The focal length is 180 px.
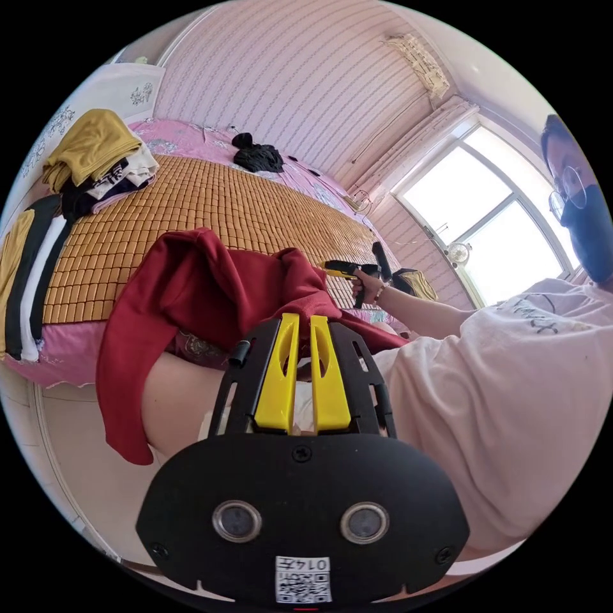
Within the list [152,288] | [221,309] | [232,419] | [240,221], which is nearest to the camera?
[232,419]

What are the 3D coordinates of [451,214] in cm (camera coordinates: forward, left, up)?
(144.5, -157.3, 108.9)

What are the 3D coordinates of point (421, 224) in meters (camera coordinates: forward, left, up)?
(1.624, -1.244, 0.980)

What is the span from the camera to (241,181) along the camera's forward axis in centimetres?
64.4

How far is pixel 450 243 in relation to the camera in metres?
1.490

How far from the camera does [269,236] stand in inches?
21.38

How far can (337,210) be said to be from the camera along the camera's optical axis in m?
1.144

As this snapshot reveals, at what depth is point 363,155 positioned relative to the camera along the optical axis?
1.650 meters

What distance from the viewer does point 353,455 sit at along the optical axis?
4.5 centimetres

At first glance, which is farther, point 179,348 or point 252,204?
point 252,204

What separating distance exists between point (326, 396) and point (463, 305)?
198.7 centimetres

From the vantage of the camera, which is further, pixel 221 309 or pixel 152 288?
pixel 221 309

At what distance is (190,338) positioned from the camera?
289mm

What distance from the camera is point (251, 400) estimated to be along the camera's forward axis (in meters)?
0.066

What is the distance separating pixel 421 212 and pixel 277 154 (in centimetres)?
171.8

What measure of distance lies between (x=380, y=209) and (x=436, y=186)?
798 mm

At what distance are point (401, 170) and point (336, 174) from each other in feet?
2.674

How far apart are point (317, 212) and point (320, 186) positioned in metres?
0.644

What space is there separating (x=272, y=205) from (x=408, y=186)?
2.112 metres

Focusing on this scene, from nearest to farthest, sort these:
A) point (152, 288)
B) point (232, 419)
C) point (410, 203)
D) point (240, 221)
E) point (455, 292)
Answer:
point (232, 419)
point (152, 288)
point (240, 221)
point (455, 292)
point (410, 203)

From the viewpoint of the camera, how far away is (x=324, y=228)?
833 mm

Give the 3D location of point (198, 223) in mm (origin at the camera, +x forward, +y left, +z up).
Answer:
(398, 300, 243)
